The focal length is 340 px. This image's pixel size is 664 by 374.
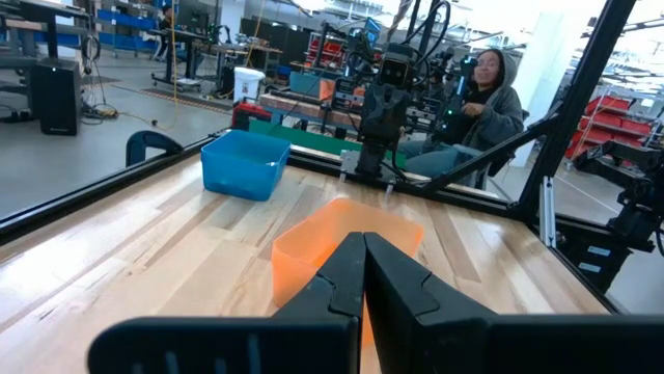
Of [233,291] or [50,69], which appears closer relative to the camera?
[233,291]

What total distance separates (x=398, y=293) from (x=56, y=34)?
4699mm

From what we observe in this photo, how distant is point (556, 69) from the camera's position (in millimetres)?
4291

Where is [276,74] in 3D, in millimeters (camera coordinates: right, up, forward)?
(-824, 1645, 4790)

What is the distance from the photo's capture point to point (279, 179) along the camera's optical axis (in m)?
0.66

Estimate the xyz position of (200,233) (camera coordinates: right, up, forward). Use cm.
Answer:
(-17.3, -5.7, 43.6)

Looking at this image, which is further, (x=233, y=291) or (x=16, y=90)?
(x=16, y=90)

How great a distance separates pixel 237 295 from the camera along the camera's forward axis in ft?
1.13

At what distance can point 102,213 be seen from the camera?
429mm

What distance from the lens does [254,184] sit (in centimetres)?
54.6

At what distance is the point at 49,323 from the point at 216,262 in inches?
6.06

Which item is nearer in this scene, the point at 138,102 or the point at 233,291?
the point at 233,291

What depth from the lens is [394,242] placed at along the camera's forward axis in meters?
0.45

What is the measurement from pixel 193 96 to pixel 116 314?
5215 millimetres

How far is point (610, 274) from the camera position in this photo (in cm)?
75.2

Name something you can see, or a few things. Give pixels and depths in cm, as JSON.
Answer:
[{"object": "orange bin", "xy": [311, 244], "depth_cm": 42.2}]

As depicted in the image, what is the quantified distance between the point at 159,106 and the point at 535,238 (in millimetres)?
4825

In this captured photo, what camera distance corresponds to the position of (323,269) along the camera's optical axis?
0.08 meters
